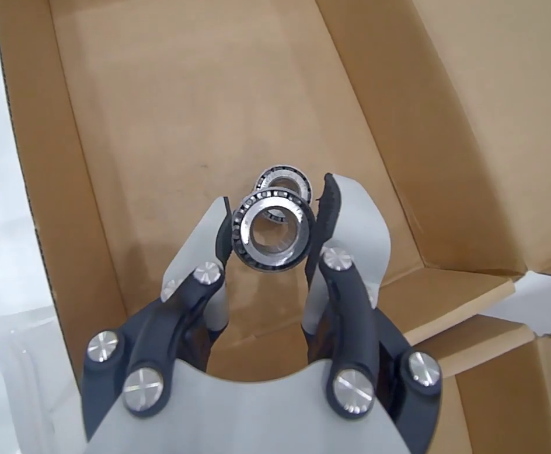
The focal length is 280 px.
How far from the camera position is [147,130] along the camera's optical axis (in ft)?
0.589

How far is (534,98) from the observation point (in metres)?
0.137

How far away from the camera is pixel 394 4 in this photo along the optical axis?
14.9 centimetres

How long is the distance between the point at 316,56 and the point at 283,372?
0.207 metres

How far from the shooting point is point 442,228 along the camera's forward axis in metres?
0.173

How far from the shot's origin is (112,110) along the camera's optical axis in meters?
0.177

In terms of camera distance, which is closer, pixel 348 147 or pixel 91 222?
pixel 91 222

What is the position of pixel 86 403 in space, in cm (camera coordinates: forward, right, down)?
(6.3, -4.3, 4.0)

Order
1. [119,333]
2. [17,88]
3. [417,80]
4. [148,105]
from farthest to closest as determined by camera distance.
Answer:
[148,105]
[417,80]
[17,88]
[119,333]

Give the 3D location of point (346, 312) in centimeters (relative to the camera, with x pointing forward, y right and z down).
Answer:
(7.5, 1.8, 2.2)

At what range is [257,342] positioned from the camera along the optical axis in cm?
17.8

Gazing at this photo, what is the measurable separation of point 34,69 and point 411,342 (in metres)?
0.243

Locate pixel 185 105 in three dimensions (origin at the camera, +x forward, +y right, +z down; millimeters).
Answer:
(184, -63, -84)

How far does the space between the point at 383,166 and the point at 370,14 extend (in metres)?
0.100

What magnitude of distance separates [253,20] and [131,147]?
5.17 inches

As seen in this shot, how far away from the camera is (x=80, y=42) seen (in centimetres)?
17.6

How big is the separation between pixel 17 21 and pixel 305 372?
22.2 cm

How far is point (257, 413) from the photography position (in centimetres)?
5.8

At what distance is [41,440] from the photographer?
16.4cm

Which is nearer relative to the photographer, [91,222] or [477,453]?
[91,222]

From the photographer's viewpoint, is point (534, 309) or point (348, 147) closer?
point (534, 309)

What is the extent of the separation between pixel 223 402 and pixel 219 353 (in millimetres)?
129

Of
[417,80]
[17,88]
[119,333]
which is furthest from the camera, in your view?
[417,80]
